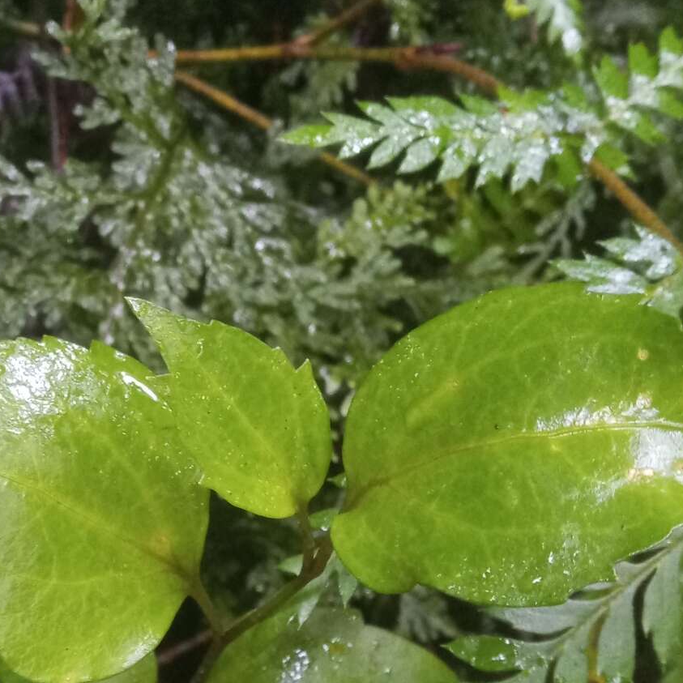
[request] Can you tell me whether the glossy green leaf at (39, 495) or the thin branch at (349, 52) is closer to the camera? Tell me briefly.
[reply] The glossy green leaf, by the look of it.
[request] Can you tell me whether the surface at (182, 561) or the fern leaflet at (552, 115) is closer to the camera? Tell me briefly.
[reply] The surface at (182, 561), by the look of it.
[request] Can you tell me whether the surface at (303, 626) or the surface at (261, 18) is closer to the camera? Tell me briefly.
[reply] The surface at (303, 626), by the look of it.
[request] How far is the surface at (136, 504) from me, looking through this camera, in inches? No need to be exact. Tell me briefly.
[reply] Its depth is about 5 inches.
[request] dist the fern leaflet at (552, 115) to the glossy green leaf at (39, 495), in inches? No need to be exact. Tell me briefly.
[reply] It comes to 4 inches.
